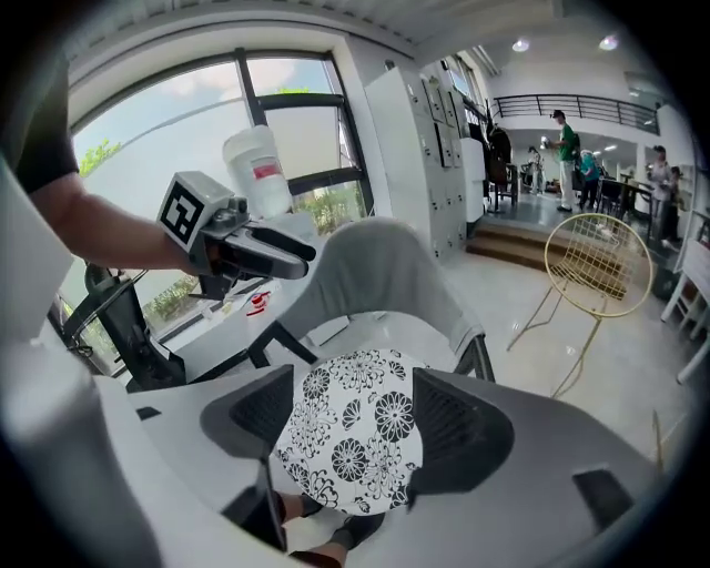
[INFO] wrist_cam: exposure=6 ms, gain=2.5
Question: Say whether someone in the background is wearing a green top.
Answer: Yes, someone is.

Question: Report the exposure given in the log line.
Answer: 6 ms

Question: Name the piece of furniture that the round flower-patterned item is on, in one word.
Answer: Chair

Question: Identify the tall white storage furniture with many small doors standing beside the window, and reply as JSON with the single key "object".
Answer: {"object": "lockers"}

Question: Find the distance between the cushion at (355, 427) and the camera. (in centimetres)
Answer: 27.8 centimeters

